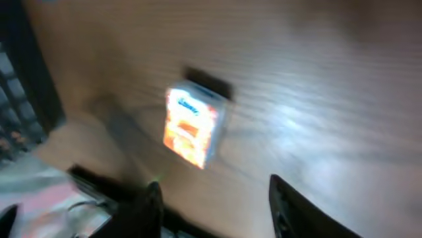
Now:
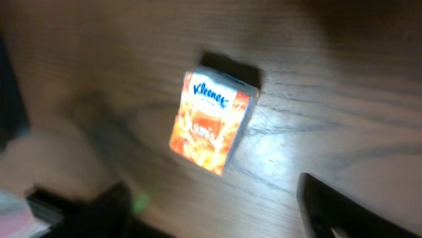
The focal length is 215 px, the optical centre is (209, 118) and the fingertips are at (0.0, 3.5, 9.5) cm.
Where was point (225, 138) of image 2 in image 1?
[202, 141]
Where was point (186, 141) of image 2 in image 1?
[174, 140]
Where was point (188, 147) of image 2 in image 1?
[177, 145]
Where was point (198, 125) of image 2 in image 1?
[182, 129]
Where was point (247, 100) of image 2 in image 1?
[217, 112]
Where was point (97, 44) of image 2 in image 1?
[108, 57]
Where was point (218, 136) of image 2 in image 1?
[197, 139]
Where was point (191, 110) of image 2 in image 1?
[175, 116]
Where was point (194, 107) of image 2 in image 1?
[177, 115]
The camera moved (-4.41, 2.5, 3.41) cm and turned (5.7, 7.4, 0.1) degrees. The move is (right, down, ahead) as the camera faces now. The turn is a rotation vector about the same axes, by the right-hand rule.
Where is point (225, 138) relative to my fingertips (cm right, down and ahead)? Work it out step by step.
In image 1: (202, 141)
Lens distortion: small
With the camera's turn undone = (202, 141) rotated by (-5.7, -7.4, -0.1) degrees = (174, 163)
Parallax in x = 174 - 225 = -51 px
Pixels from centre = 174 - 209 = -35 px
Depth = (focal length × move right - pixels from centre × move ahead) / parallax = (215 × (-4.41) - (-35) × 3.41) / (-51) = (-948.15 - (-119.35)) / (-51) = -828.8 / (-51) = 16.3 cm
Right of the camera = (x - centre x) × depth / focal length = (225 - 209) × 16.3 / 215 = 1.2 cm
Down from the camera = (y - centre y) × depth / focal length = (138 - 118) × 16.3 / 215 = 1.5 cm
From the fingertips = (right, down, depth) - fingertips = (1.2, 1.5, 16.3) - (0.0, 3.5, 9.5) = (1.2, -2.0, 6.8) cm
Would closing now pinch that exact spot? no
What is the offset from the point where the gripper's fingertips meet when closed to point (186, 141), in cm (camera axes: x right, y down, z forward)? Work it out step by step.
In image 1: (174, 140)
Lens distortion: small
With the camera's turn undone = (174, 140) rotated by (-5.7, -7.4, -0.1) degrees = (144, 163)
Parallax in x = 144 - 186 = -42 px
Pixels from centre = 144 - 209 = -65 px
Depth = (focal length × move right - pixels from centre × move ahead) / parallax = (215 × (-4.41) - (-65) × 3.41) / (-42) = (-948.15 - (-221.65)) / (-42) = -726.5 / (-42) = 17.3 cm
Right of the camera = (x - centre x) × depth / focal length = (186 - 209) × 17.3 / 215 = -1.9 cm
Down from the camera = (y - centre y) × depth / focal length = (141 - 118) × 17.3 / 215 = 1.9 cm
From the fingertips = (right, down, depth) - fingertips = (-1.9, 1.9, 17.3) - (0.0, 3.5, 9.5) = (-1.9, -1.6, 7.8) cm
Would closing now pinch that exact spot? no
